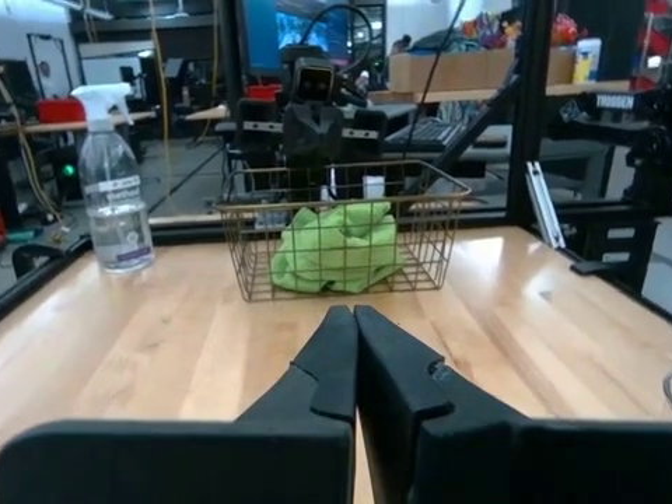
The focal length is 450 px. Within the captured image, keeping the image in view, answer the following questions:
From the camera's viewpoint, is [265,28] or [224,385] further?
[265,28]

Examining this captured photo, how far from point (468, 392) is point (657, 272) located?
10.538ft

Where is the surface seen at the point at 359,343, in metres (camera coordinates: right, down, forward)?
(0.004, 0.017, 0.085)

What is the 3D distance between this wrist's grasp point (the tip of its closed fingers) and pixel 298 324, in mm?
391

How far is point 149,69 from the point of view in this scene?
4920 mm

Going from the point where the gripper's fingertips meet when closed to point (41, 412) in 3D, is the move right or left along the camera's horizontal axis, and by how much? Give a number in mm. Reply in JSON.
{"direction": "left", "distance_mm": 250}

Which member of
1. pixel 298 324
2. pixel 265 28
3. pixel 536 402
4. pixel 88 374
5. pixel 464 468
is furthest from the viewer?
pixel 265 28

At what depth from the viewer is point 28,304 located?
1.827ft

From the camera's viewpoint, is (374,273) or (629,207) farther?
(629,207)

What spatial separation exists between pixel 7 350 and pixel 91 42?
17.811 ft

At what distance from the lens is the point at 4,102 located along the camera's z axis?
3.993 meters

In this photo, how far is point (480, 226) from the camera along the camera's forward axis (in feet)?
2.620

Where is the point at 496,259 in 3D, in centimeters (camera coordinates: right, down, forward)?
(22.7, 1.1, 65.7)

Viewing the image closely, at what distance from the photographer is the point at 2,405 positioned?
0.369 m

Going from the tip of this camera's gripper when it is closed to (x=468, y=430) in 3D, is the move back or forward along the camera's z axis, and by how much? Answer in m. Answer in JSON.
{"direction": "back", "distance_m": 0.056}

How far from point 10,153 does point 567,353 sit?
16.397 ft

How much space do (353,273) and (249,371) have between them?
0.188 meters

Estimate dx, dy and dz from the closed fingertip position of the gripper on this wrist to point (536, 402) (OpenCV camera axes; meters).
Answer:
(0.154, 0.099, 0.254)

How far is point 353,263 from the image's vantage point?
53.9 centimetres

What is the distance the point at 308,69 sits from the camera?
571 mm

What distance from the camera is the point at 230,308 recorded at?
1.757ft

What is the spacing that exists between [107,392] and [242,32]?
1.030 metres

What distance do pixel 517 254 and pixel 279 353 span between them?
1.330 feet

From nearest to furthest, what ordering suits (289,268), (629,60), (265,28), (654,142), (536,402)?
(536,402) < (289,268) < (654,142) < (265,28) < (629,60)

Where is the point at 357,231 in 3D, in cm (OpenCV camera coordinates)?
(2.5, -2.4, 55.0)

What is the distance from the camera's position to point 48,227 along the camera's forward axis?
395.2cm

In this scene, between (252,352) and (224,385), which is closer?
(224,385)
